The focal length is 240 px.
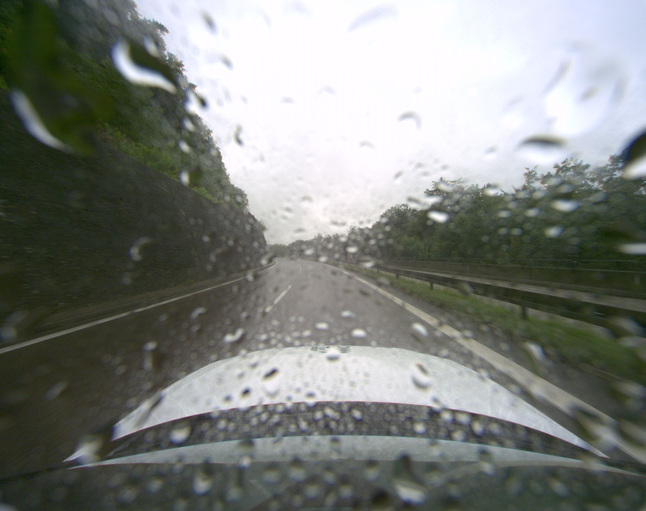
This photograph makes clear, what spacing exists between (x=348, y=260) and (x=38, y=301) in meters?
52.9

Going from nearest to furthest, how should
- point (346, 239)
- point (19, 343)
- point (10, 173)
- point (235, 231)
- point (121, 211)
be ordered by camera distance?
point (19, 343), point (10, 173), point (121, 211), point (235, 231), point (346, 239)

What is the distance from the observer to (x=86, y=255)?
7.62 meters

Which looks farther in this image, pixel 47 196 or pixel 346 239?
pixel 346 239

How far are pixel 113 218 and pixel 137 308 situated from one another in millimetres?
4008

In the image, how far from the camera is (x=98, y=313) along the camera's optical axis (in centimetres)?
672

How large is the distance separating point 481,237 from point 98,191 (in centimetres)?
2574

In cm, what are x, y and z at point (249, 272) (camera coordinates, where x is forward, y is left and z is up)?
(2254, 733, -166)

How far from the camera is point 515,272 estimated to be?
1440 cm

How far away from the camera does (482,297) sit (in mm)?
6555

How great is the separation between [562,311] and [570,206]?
28878mm

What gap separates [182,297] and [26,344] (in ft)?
16.7

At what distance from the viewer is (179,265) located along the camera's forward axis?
12.3 metres

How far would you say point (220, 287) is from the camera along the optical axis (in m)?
12.4

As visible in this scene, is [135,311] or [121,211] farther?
[121,211]

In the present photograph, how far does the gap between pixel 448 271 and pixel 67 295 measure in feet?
72.2

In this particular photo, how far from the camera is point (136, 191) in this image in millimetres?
10854

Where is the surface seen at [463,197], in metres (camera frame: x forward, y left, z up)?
(37.76, -21.22, 8.74)

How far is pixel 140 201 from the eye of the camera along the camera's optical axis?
11.0 meters

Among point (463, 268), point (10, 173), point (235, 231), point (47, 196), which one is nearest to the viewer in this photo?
point (10, 173)

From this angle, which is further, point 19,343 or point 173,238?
point 173,238

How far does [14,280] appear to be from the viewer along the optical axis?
18.6 ft

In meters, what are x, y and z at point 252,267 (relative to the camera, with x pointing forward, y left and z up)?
(27.07, 8.37, -1.45)
